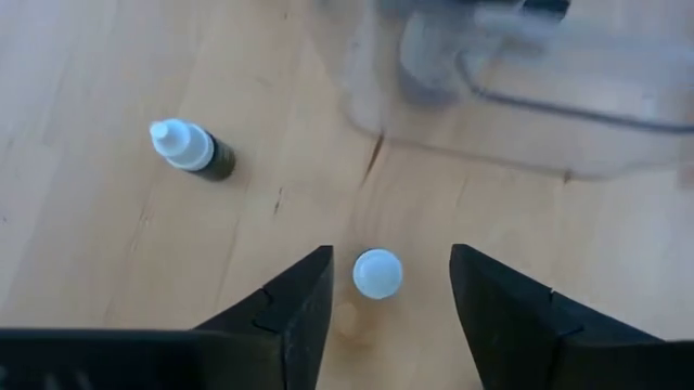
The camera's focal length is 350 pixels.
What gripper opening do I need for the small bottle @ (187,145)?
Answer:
About 0.018 m
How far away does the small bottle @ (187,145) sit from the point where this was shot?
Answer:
About 0.128 m
